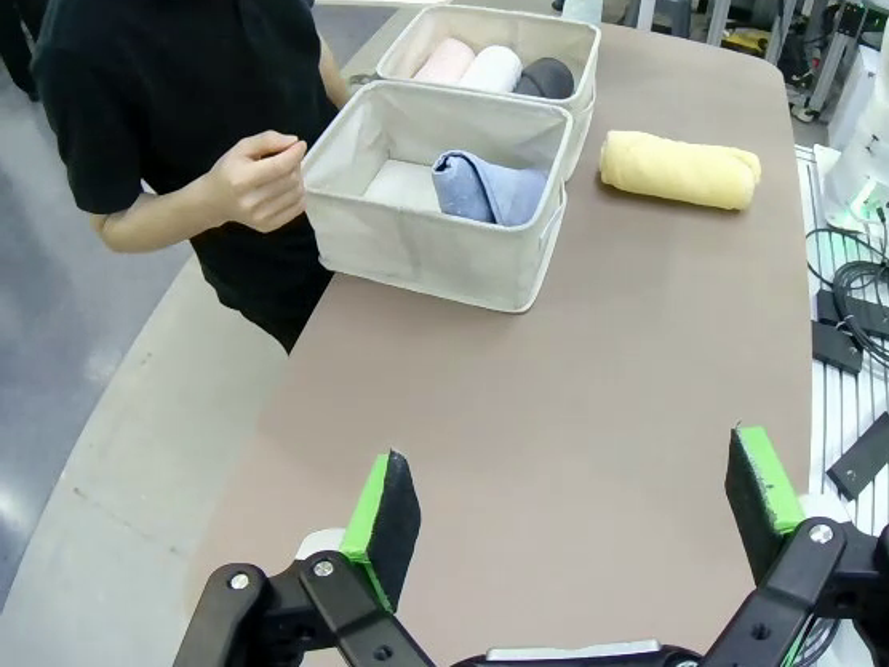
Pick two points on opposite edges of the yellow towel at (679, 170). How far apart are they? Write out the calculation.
Real size ≈ 7.7 cm
Endpoints: (675, 199), (684, 143)
Apparent size = √((684 - 675)² + (199 - 143)²) = 57 px
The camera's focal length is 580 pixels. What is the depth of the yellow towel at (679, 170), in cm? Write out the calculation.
Distance = focal length · real size / apparent size = 580 · 7.7 / 57 = 78.4 cm
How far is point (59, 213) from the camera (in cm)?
195.8
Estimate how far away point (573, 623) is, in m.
0.471
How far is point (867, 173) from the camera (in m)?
0.908
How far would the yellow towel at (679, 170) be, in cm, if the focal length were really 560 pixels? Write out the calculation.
Distance = focal length · real size / apparent size = 560 · 7.7 / 57 = 75.6 cm
